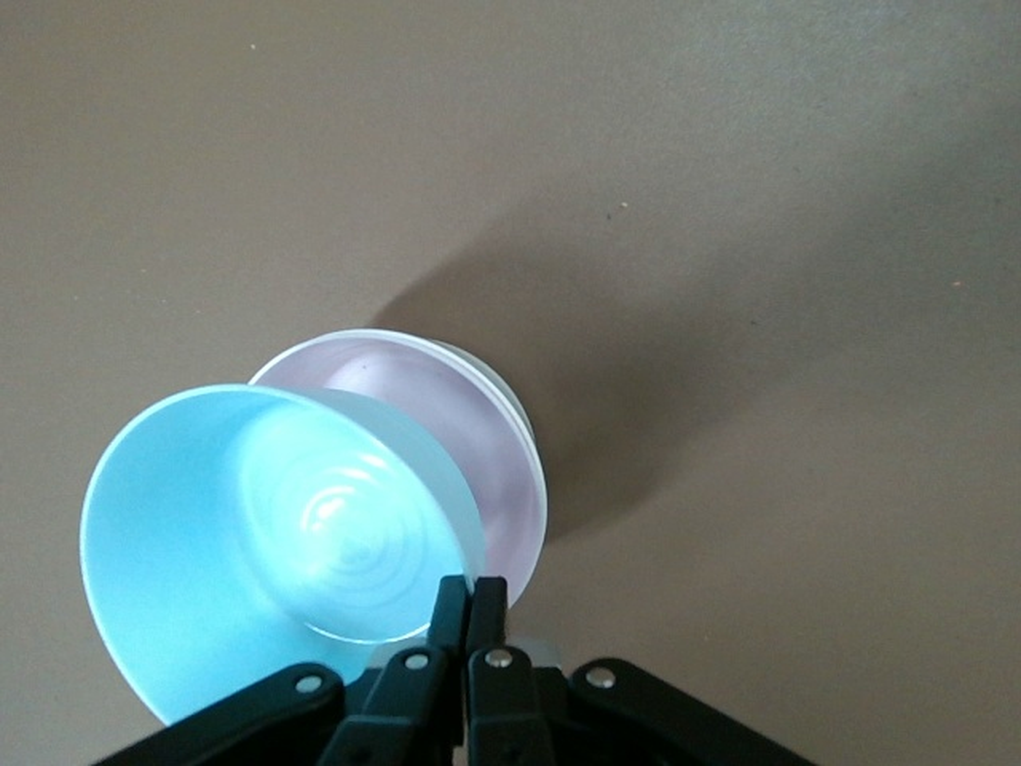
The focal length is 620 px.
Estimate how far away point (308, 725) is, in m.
0.104
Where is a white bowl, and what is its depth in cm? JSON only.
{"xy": [520, 418], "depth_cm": 23.3}
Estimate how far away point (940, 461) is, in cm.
21.7
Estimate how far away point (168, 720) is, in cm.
16.5
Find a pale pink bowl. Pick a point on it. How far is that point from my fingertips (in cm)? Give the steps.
Where the fingertips would meet: pixel (473, 610), depth ≈ 16.4 cm
Pale pink bowl: pixel (477, 457), depth ≈ 23.8 cm
Forward = object depth − fingertip depth = 23.8 − 16.4 = 7.4 cm
Right of the fingertips ≈ -0.3 cm
Down from the fingertips ≈ -3.2 cm
Distance = √(forward² + right² + down²) = √(7.4² + (-0.3)² + (-3.2)²) = 8.1 cm
